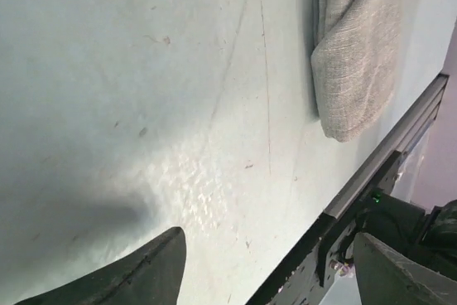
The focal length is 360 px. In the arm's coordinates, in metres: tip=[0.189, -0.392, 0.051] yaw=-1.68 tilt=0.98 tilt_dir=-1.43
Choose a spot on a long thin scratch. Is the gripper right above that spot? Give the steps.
Long thin scratch: at (267, 108)
Going straight down, the gripper lands at: (193, 203)
Gap right in the image ≈ 0.059 m
Gap up in the image ≈ 0.026 m
Image right, in the arm's axes = (cos(yaw), sin(yaw)) = (cos(-1.68), sin(-1.68)) = (-0.109, -0.994)
Image up, in the arm's axes = (-sin(yaw), cos(yaw)) = (0.994, -0.109)
Move = gap right · image right + gap up · image up = 0.059 · (-0.109, -0.994) + 0.026 · (0.994, -0.109) = (0.019, -0.061) m
Target = tip + move = (0.189, -0.392) + (0.019, -0.061) = (0.208, -0.453) m
Length of the move = √(0.019² + (-0.061)²) = 0.064 m
Lined up (within 0.02 m)? 0.064 ≥ 0.02, so no
